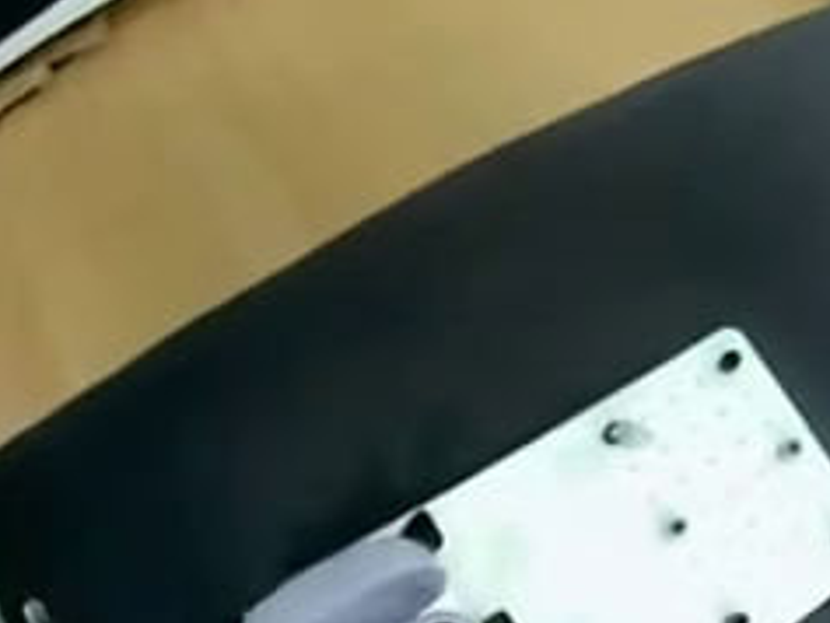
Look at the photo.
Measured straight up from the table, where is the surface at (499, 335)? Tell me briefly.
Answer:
It's 0 mm up.
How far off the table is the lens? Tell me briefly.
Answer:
It's 389 mm up.
